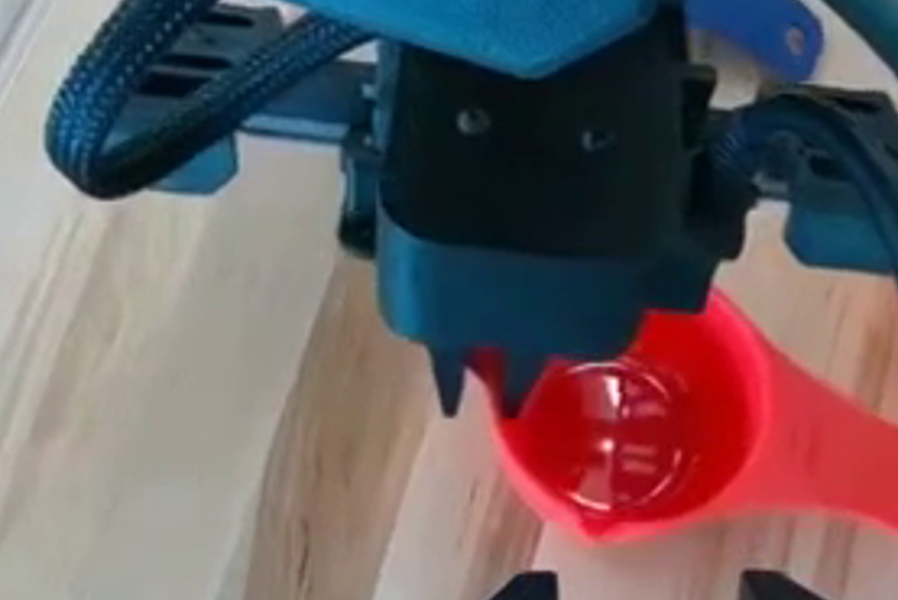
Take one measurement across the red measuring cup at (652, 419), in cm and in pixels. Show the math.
Physical size ≈ 11.3 cm
Endpoints: (497, 423), (876, 415)
Size in pixels = √((876 - 497)² + (423 - 415)²) = 379 px
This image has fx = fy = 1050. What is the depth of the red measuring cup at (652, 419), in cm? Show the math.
Depth = focal length × physical size / size in pixels = 1050 × 11.3 / 379 = 31.3 cm
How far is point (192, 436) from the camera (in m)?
0.33
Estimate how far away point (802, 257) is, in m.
0.23
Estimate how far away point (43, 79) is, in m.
0.35
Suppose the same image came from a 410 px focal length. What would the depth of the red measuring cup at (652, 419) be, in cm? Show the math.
Depth = focal length × physical size / size in pixels = 410 × 11.3 / 379 = 12.2 cm
